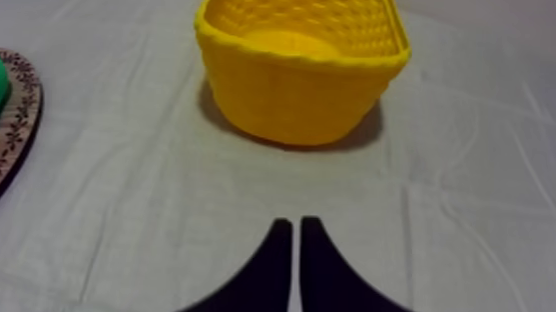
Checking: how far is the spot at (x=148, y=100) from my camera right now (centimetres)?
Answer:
Around 35.6cm.
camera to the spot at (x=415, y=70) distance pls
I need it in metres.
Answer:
Around 0.446m.
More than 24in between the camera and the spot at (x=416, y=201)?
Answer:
No.
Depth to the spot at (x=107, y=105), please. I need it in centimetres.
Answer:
Around 34.5cm.
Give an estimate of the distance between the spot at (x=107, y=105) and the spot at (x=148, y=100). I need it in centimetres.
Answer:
Around 4.1cm.
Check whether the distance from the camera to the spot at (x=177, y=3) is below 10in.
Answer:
No.
